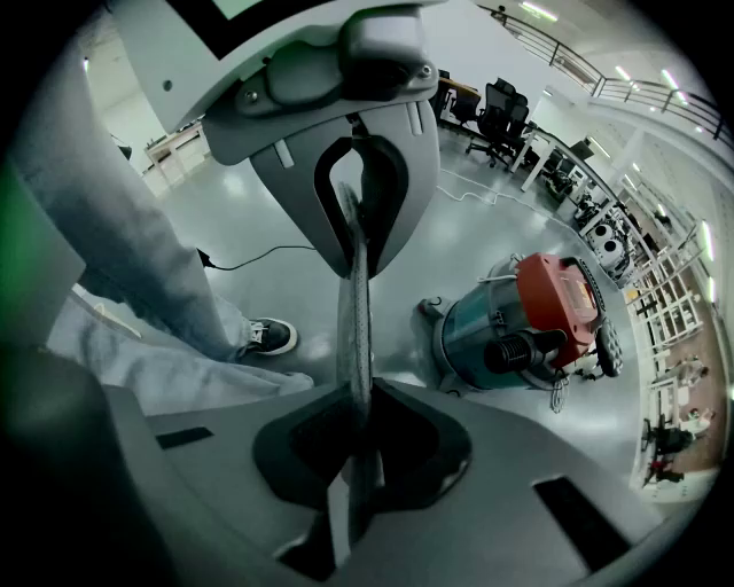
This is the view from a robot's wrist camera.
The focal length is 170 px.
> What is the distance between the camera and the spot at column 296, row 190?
about 6.4 centimeters
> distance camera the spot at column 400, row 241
about 9.2 centimeters
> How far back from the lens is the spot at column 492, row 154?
about 172.7 centimeters
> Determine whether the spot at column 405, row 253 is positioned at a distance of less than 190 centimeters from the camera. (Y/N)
Y
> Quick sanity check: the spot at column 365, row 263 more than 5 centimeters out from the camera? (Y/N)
Y
